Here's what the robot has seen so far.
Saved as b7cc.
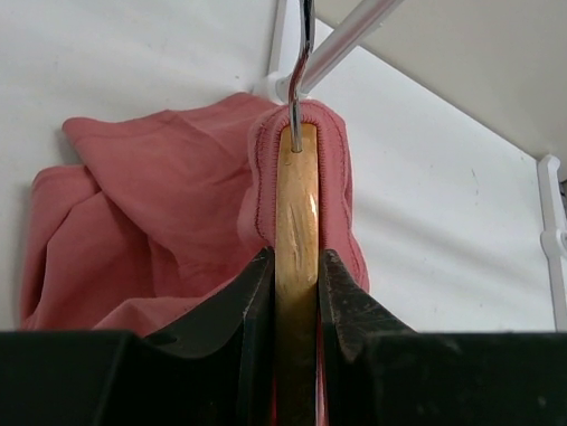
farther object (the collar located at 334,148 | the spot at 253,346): The collar located at 334,148.
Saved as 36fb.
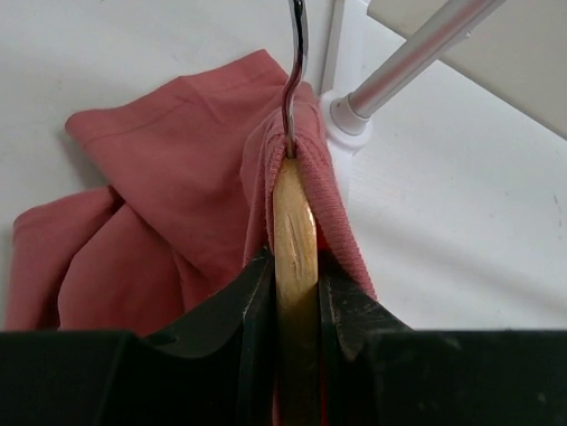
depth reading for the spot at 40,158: 27.0 cm.
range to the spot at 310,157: 12.2 cm.
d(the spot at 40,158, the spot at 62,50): 8.1 cm.
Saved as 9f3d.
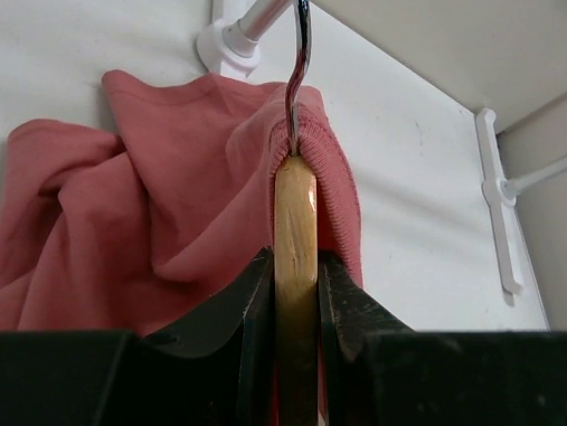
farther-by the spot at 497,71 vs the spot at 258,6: 33.7 cm.
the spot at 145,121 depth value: 32.7 cm.
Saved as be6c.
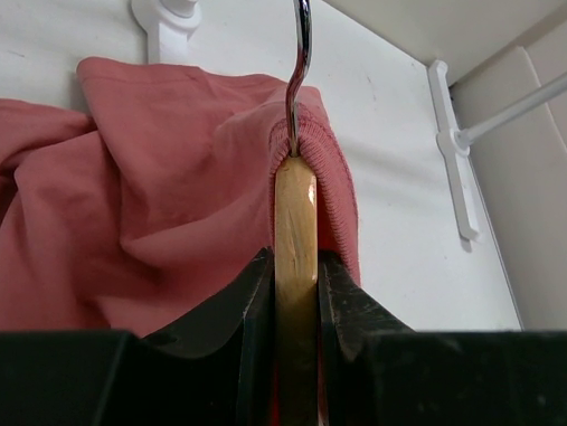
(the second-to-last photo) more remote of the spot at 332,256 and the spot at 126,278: The spot at 126,278.
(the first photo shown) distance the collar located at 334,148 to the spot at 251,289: 5.2 cm.
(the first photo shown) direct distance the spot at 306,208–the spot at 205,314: 4.1 cm.
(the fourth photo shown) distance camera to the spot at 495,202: 80.2 cm.
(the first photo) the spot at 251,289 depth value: 10.5 cm.
